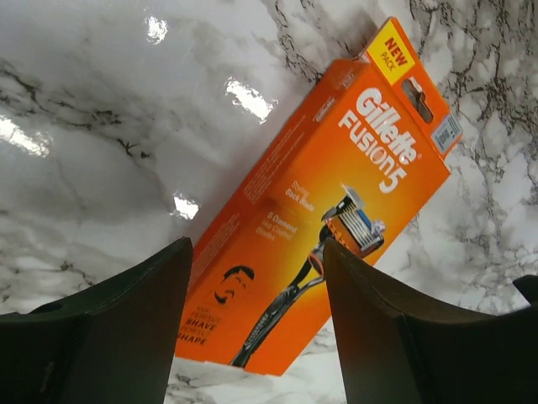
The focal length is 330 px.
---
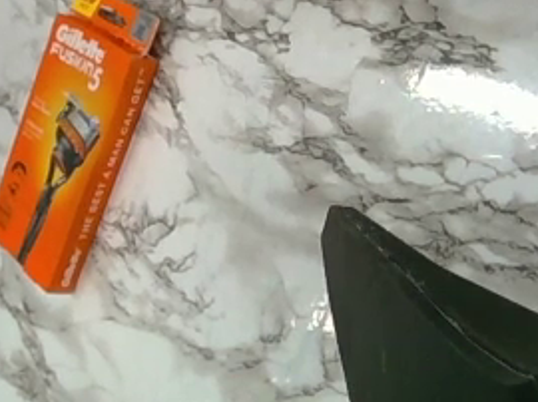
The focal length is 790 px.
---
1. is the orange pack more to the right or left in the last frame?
left
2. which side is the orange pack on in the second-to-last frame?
right
